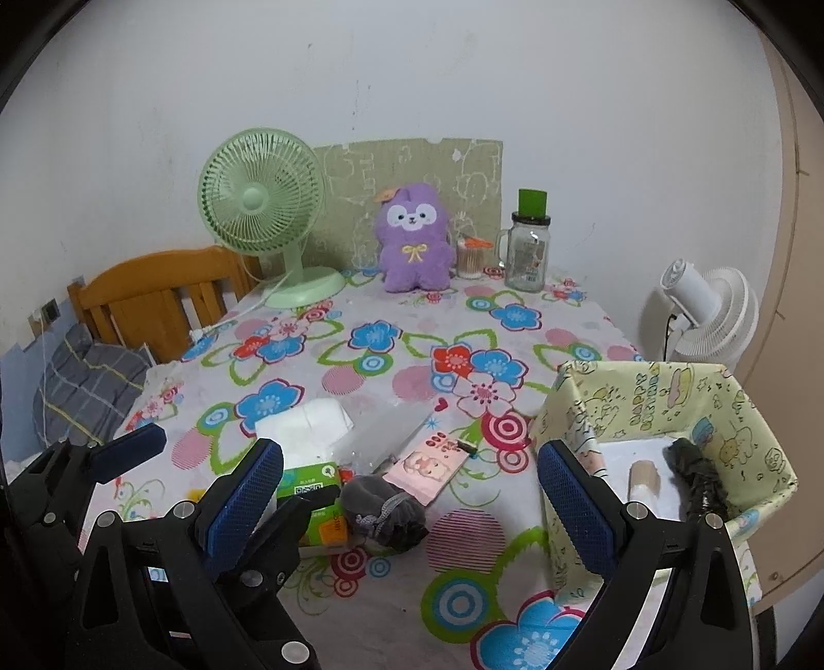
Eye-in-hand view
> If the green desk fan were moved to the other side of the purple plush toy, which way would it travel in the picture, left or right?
right
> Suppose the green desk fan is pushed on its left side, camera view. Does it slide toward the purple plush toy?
yes
